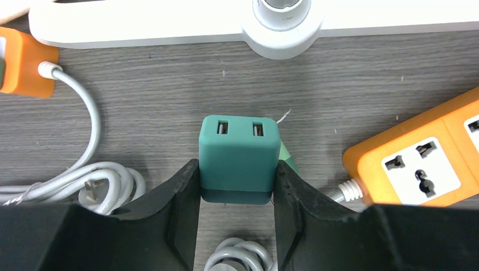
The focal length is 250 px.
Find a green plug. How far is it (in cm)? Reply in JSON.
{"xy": [238, 148], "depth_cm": 11.5}
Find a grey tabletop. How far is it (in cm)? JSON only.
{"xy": [141, 74], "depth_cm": 19.8}
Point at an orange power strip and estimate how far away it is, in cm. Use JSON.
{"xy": [418, 164], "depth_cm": 14.2}
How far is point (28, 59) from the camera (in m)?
0.187
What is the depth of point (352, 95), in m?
0.175
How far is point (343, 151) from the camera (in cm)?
17.8
